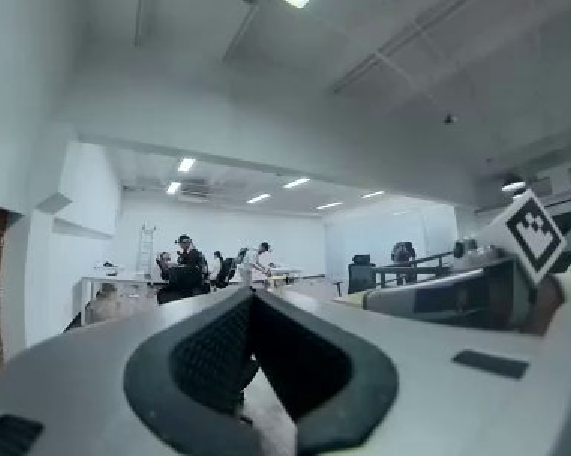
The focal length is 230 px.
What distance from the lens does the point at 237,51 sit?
1998 millimetres

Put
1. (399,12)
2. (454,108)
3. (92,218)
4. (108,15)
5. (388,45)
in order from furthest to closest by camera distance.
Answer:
(454,108) > (92,218) > (388,45) > (399,12) > (108,15)

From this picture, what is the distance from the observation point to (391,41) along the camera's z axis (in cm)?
197.1

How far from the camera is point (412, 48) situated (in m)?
2.092

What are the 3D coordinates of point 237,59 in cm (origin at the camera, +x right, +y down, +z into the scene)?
(-49.0, -187.5, 204.7)

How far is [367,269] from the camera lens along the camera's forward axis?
3.829 metres

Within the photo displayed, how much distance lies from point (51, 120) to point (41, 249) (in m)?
1.005

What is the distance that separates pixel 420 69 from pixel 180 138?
10.411ft

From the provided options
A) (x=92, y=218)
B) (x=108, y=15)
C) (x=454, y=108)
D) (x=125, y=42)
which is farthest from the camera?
(x=454, y=108)

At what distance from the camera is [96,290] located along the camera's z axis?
403.3 cm

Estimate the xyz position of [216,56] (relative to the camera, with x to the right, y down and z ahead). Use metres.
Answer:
(-0.701, -1.833, 1.911)

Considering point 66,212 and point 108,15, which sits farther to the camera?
point 66,212

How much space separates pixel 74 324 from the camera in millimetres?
2427

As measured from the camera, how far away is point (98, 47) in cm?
122.2

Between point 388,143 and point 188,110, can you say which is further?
point 388,143

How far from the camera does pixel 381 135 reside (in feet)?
11.233

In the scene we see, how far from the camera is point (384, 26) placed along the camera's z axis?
1775 millimetres

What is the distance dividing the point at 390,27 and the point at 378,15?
0.736ft

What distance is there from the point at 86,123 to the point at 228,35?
1.586 meters

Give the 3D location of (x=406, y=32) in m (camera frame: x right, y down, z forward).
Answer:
(1.449, -2.030, 1.820)

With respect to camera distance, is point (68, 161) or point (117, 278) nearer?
point (68, 161)

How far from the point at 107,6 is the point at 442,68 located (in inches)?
156.10

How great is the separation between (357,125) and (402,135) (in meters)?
1.349
